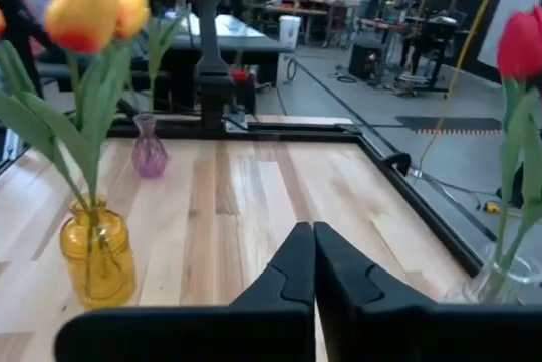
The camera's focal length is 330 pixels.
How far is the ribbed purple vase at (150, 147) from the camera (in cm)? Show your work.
Physical span ≈ 11.2 cm
Endpoints: (150, 114), (150, 177)
Span in the image = 177 − 114 = 63 px
Distance from the camera = focal length × physical span / span in the image = 330 × 11.2 / 63 = 58.7 cm
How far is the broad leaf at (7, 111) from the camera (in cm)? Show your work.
Physical span ≈ 1.7 cm
Endpoints: (1, 120), (16, 99)
Span in the image = √((16 − 1)² + (120 − 99)²) = 26 px
Distance from the camera = focal length × physical span / span in the image = 330 × 1.7 / 26 = 21.6 cm
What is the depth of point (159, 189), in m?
0.572
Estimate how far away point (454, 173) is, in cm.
271.8
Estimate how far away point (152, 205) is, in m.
0.530
